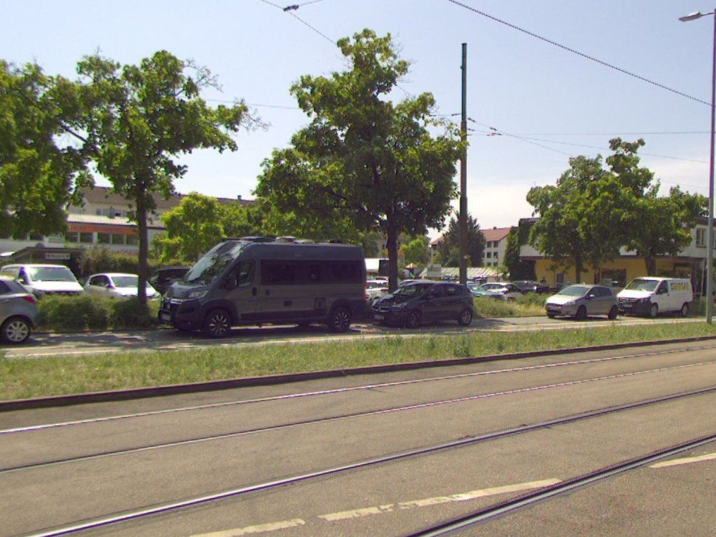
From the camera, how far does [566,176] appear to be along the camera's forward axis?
4548 centimetres

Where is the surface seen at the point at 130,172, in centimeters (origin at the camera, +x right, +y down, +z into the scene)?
(-643, -261, 2006)

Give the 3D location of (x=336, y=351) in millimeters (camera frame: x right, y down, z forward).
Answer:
(-362, 1338, 11722)

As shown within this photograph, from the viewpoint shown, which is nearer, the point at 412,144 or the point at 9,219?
the point at 412,144

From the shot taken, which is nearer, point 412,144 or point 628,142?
point 412,144

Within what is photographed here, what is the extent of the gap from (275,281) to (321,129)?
9501mm

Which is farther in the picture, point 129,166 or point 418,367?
point 129,166

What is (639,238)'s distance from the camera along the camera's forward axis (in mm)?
36399

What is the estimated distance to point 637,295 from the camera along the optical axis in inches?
1295

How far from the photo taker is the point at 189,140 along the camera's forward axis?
19925mm

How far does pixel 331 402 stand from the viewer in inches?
330

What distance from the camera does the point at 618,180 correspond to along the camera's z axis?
39.3 metres

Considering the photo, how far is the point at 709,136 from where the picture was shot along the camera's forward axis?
22.3m

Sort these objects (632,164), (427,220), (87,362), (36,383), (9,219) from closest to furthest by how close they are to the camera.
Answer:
(36,383) → (87,362) → (427,220) → (9,219) → (632,164)

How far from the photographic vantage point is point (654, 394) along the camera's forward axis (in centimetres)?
907

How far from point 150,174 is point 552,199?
99.4 ft

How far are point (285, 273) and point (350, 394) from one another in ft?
36.5

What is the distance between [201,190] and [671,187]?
30.2 meters

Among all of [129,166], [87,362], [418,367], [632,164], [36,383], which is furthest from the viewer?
[632,164]

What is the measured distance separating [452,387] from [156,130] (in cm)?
1361

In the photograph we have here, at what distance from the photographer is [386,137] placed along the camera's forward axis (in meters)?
28.5

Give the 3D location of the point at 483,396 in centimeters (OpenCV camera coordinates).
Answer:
(160, 157, 876)

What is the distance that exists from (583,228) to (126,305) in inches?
1119
